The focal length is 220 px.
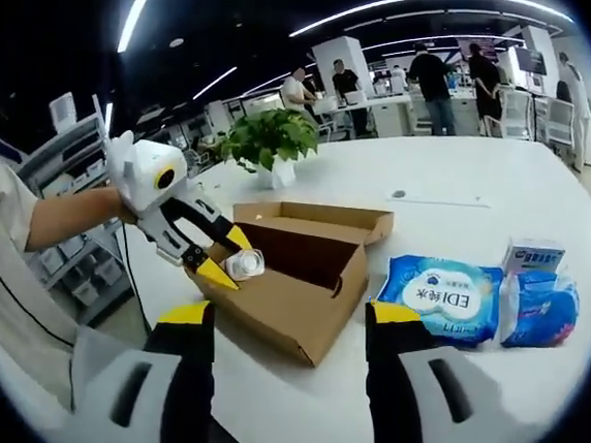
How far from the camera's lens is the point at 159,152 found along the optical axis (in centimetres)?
17.1

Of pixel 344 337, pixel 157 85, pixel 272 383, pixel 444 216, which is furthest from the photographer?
pixel 157 85

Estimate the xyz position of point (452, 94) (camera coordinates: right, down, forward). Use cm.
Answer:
(195.3, -151.9, 181.0)

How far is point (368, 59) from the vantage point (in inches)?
183.66

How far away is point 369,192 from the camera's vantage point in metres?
0.572

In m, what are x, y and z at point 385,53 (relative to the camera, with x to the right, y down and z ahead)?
(2.587, -4.634, 4.318)

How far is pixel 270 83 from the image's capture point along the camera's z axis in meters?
5.044

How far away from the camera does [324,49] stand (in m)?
4.178

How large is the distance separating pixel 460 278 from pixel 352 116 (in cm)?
417.2

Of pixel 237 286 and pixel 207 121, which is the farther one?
pixel 207 121

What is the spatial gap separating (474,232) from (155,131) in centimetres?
658.2

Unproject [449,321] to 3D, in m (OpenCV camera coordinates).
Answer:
(0.181, 0.120, 0.187)

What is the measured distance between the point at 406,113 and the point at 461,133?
2.932 ft

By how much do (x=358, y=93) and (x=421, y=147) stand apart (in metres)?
3.233

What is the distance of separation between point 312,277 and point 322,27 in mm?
5200

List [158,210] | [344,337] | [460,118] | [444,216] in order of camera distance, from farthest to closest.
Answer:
1. [460,118]
2. [444,216]
3. [344,337]
4. [158,210]

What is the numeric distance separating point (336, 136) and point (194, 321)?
131.39 inches

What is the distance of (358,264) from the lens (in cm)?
27.0

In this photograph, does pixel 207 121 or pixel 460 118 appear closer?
pixel 460 118

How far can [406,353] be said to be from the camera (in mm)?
56

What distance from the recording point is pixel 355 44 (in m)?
4.089

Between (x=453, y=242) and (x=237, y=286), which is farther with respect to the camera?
(x=453, y=242)

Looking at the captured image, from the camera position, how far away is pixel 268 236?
40.4 cm
